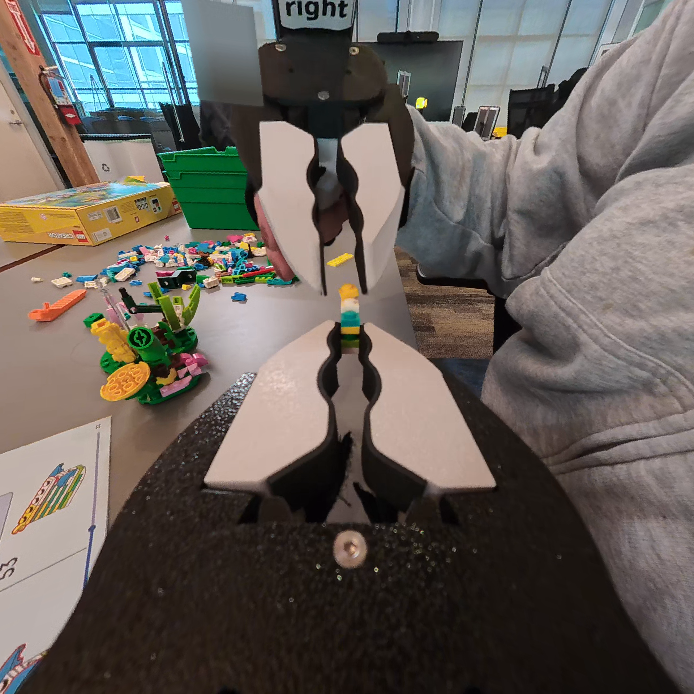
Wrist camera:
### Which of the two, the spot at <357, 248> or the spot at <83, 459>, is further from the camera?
The spot at <83, 459>.

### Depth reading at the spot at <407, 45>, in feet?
14.1 feet.

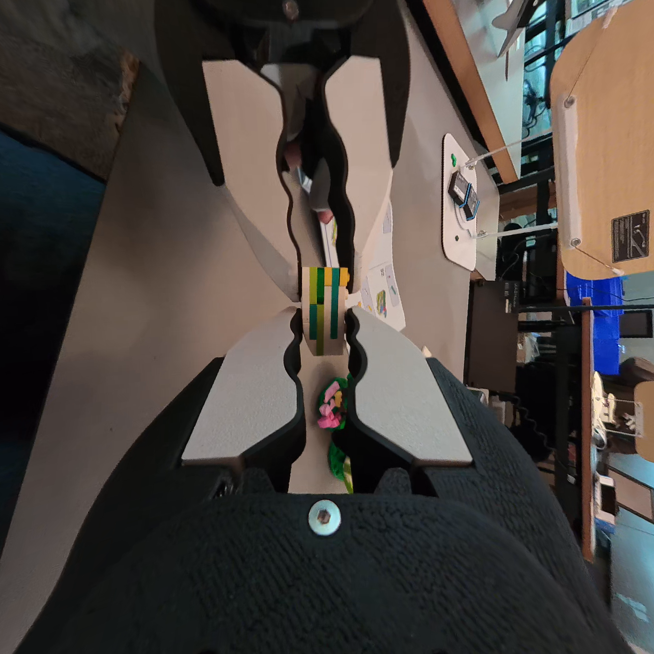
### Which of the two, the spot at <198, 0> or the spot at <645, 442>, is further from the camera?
The spot at <645, 442>.

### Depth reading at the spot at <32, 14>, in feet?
0.5 feet.

